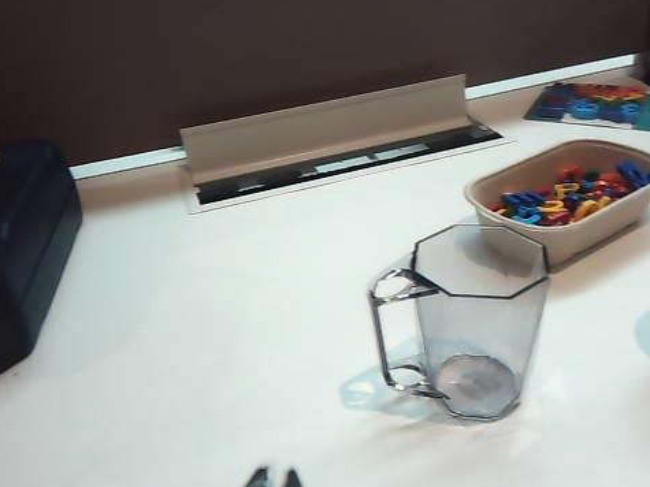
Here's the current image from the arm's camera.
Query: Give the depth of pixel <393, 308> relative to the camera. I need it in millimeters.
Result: about 495 mm
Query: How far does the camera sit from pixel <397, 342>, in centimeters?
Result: about 45.9 cm
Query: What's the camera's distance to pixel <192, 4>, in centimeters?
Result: about 70.1 cm
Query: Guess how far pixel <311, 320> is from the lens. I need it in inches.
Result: about 19.4 in
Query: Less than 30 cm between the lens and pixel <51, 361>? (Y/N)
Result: N
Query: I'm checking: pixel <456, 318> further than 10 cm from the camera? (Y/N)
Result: Y
